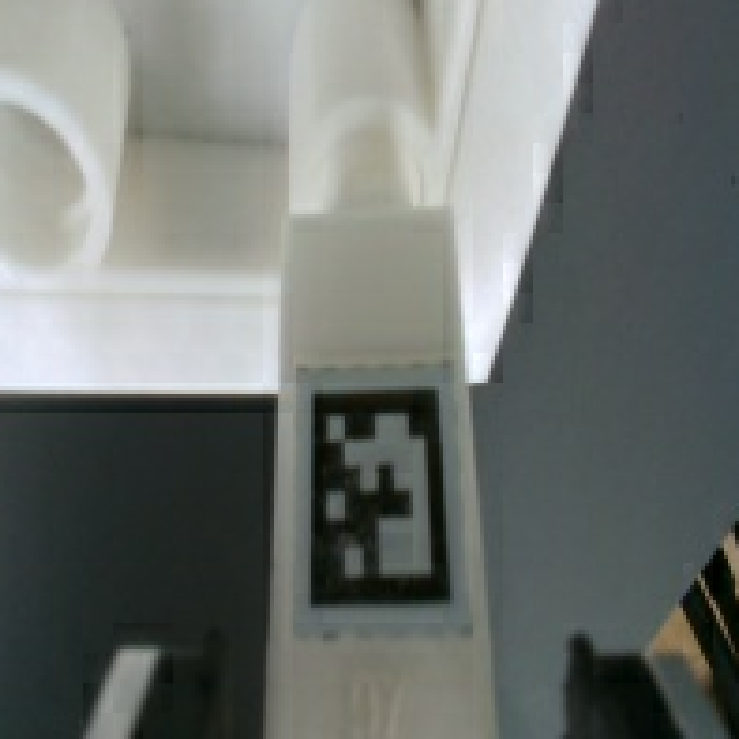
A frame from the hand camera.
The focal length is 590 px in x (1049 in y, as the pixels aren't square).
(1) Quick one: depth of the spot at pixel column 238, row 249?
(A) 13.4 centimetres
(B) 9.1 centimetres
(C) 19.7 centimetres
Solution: (A) 13.4 centimetres
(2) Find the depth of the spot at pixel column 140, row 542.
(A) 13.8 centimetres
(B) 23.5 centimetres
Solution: (B) 23.5 centimetres
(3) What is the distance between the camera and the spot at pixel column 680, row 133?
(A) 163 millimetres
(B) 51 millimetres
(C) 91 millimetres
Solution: (A) 163 millimetres
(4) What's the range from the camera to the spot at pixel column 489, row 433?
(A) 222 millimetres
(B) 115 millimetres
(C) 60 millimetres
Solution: (A) 222 millimetres
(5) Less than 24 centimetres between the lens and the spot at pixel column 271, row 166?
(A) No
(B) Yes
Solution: (B) Yes
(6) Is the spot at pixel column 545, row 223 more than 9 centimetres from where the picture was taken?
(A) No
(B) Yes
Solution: (B) Yes
